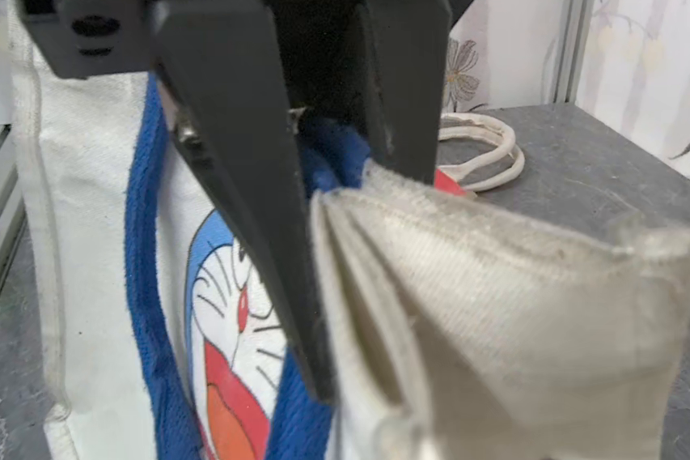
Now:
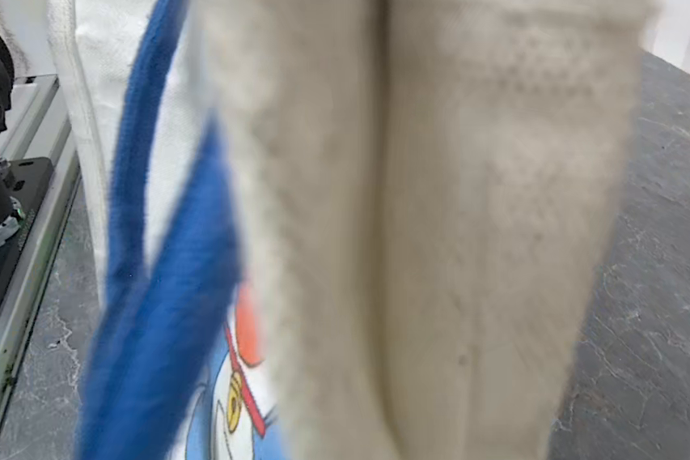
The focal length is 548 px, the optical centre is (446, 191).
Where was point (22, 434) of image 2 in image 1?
out of view
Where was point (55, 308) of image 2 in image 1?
out of view
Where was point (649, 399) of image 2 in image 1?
out of view
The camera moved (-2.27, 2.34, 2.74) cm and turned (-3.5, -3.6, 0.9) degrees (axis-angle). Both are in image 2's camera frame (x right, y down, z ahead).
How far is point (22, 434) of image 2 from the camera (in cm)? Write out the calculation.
In image 1: out of view, so can't triangulate
Depth ≈ 28.7 cm
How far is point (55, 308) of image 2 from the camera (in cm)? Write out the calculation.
In image 1: out of view, so can't triangulate
Depth ≈ 35.9 cm
